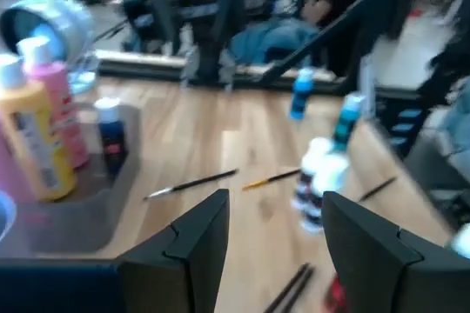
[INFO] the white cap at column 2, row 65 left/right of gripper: Left.
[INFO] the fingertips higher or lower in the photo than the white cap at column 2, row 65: Lower.
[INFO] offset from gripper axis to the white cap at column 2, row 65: Left 24 cm and up 5 cm.
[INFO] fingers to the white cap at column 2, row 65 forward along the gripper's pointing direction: 17 cm.
